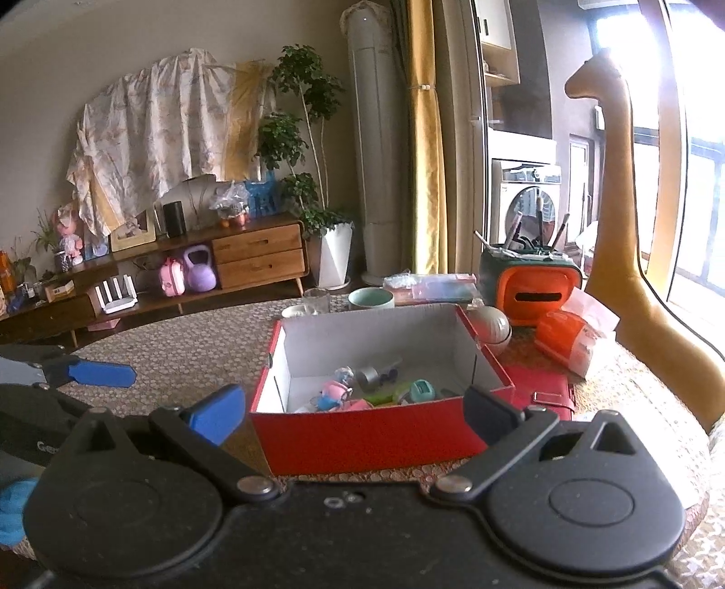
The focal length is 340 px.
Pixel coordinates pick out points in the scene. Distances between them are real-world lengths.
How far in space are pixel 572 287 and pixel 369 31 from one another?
5.813 feet

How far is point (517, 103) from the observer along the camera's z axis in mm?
1686

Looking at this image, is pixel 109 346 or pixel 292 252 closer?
pixel 109 346

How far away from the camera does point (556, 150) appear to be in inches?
73.48

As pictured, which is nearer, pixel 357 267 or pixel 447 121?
pixel 447 121

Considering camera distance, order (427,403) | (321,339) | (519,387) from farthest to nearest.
(321,339) → (519,387) → (427,403)

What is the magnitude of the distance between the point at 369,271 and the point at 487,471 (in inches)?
83.32

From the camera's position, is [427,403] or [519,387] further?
[519,387]

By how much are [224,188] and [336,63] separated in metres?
1.032

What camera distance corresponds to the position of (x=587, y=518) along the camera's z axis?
4.0cm

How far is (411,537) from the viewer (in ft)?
0.144

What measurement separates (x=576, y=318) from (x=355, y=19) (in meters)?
1.951

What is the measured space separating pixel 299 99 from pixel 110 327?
1.861 m

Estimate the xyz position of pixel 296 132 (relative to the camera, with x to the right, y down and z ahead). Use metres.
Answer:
(-0.342, -1.011, 1.725)

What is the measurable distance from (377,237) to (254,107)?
3.632ft

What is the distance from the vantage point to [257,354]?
618mm

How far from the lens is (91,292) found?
5.109 feet

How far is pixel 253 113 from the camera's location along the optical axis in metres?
1.699

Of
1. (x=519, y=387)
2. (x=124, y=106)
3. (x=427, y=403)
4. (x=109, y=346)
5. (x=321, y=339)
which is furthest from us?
(x=124, y=106)

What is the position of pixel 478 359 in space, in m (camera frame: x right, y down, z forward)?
(0.157, 0.064, 0.414)

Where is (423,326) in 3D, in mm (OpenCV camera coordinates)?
(103, 26, 516)

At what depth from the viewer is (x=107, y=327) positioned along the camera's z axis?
177.8 centimetres

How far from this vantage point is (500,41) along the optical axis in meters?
1.686
